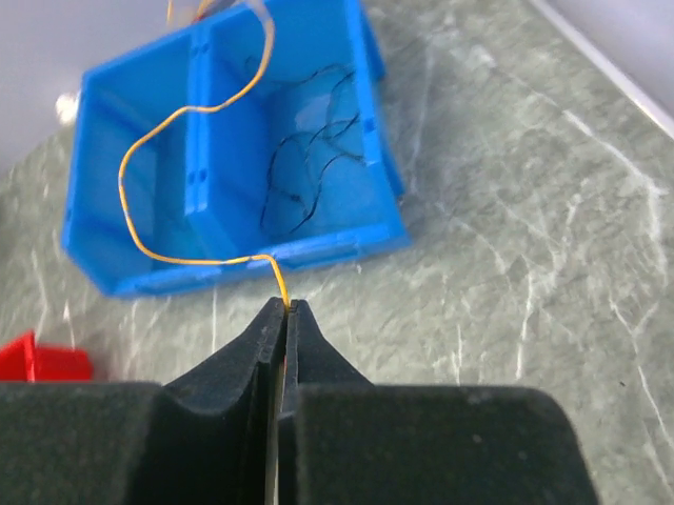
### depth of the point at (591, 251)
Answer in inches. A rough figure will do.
14

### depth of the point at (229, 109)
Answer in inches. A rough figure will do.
17

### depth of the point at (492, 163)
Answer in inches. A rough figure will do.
16

